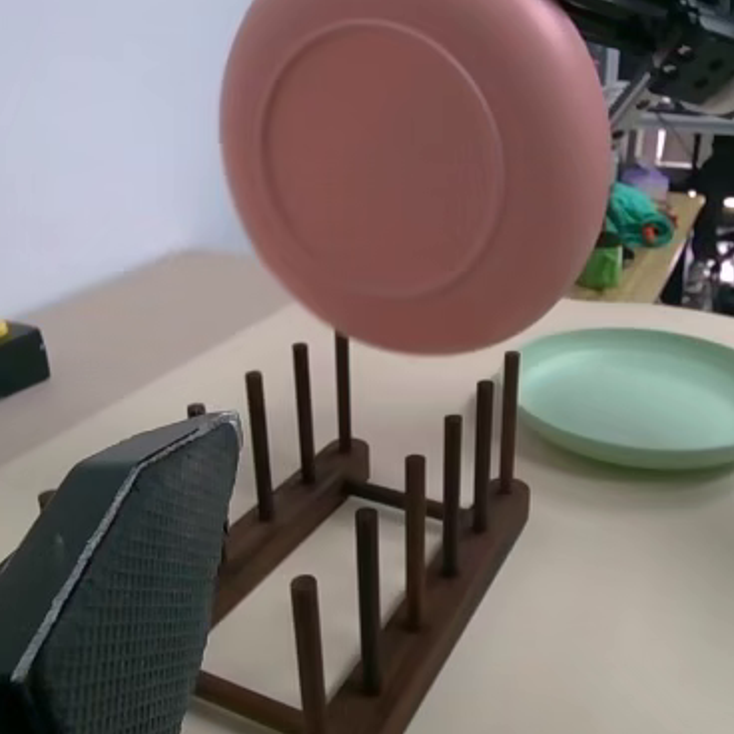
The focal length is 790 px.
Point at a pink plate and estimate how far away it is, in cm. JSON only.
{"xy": [417, 138], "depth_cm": 26.4}
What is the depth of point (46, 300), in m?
0.691
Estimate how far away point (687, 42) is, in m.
0.295
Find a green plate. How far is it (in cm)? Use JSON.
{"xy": [631, 397], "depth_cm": 51.1}
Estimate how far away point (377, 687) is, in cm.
26.4
